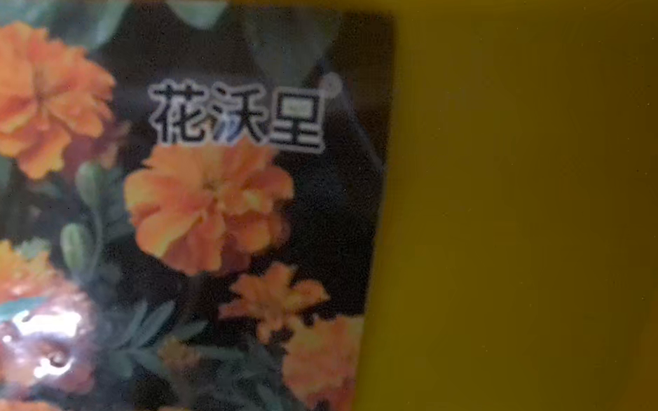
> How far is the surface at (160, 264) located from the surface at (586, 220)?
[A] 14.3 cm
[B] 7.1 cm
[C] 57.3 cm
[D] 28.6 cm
[B] 7.1 cm
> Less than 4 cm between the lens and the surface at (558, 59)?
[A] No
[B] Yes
[A] No
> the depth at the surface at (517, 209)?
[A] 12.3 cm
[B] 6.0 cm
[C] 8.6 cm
[C] 8.6 cm
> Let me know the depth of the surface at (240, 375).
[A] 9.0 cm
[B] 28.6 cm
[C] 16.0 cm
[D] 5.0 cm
[A] 9.0 cm
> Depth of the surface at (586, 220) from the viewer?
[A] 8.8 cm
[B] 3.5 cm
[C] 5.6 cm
[A] 8.8 cm
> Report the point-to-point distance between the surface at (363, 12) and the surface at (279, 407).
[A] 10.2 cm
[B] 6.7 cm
[B] 6.7 cm
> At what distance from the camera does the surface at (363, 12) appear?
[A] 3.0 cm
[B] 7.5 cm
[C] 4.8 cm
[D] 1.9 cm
[B] 7.5 cm
